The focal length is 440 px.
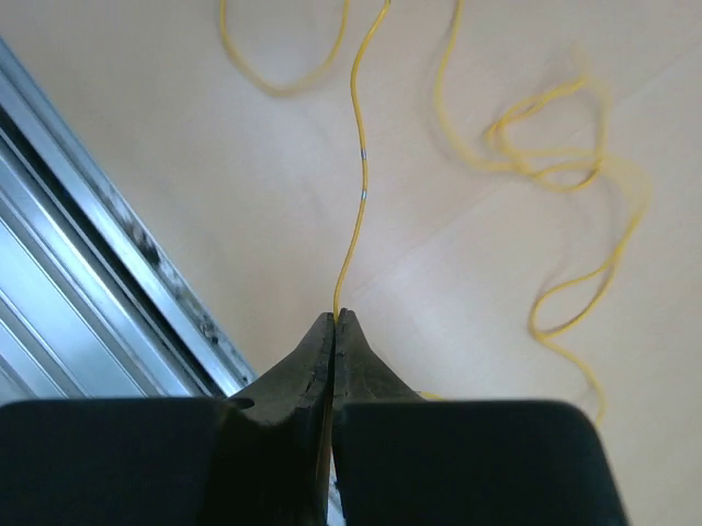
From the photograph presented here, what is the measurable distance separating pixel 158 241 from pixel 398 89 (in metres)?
0.150

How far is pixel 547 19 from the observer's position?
24.7cm

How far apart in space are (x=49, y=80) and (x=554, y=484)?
260 mm

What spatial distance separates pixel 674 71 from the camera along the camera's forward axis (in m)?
0.263

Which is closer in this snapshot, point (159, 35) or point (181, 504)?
point (181, 504)

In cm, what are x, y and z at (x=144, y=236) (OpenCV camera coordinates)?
(-10.6, -1.5, 21.8)

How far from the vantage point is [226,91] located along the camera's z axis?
0.220 meters

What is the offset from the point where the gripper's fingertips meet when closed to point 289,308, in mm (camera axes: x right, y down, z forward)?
(-29, 4, 84)

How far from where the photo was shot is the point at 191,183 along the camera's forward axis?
0.220 metres

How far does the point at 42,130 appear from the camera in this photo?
0.678 feet

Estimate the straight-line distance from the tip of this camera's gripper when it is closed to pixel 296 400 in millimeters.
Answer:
74

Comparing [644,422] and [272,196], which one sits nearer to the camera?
[272,196]

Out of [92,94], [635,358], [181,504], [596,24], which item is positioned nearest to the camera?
[181,504]

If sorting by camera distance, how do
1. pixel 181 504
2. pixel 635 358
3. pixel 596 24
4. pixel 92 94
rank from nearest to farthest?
pixel 181 504 → pixel 92 94 → pixel 596 24 → pixel 635 358

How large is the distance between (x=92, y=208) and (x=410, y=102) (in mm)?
174

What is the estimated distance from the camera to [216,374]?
23.0cm

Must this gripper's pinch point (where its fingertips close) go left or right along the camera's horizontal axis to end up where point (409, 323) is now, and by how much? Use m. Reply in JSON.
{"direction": "right", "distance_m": 0.037}

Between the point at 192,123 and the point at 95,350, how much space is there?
12.4cm

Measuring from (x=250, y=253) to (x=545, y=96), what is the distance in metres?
0.191

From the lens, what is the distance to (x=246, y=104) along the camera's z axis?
0.222 m

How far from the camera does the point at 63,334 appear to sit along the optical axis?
21.3 centimetres

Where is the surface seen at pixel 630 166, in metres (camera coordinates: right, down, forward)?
(0.169, -0.061, 0.263)

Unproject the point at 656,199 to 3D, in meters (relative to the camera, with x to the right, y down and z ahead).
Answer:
(0.189, -0.041, 0.267)

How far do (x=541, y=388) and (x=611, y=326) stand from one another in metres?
0.060

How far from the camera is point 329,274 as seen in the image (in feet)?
0.773

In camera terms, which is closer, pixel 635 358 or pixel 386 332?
pixel 386 332

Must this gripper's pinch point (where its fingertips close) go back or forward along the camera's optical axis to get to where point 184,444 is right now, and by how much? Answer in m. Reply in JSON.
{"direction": "back", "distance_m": 0.117}
